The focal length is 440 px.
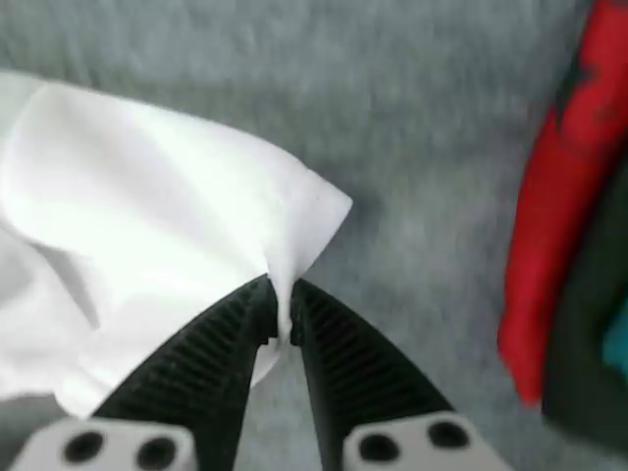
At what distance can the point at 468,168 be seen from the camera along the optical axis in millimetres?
153

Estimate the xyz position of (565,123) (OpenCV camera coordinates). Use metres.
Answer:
(0.075, -0.031, 0.130)

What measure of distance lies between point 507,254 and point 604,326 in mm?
45

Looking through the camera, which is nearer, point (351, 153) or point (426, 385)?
point (426, 385)

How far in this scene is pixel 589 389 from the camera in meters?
0.131

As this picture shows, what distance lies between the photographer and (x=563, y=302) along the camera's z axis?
138 mm

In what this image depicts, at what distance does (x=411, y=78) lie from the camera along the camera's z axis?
0.459 feet

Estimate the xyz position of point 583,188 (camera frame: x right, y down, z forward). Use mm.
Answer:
(81, -12, 132)

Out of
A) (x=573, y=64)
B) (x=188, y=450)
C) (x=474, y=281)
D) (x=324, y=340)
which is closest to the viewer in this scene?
(x=188, y=450)

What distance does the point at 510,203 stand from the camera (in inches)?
6.22

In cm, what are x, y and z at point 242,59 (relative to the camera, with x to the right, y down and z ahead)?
(-2.0, -5.4, 14.0)

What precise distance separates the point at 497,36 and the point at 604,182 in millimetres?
53

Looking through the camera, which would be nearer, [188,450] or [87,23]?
[188,450]

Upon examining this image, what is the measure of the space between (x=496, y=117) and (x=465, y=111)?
0.033 ft

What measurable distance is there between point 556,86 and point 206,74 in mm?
109

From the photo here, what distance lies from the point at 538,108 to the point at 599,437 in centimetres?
10.1

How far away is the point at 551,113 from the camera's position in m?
0.136

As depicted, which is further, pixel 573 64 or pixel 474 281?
pixel 474 281

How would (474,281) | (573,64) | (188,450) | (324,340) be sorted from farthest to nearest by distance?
1. (474,281)
2. (573,64)
3. (324,340)
4. (188,450)

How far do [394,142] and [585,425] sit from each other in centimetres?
10.4

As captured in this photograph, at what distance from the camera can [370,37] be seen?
0.135 metres

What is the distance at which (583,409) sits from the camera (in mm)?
133

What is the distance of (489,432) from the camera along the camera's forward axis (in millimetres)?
216
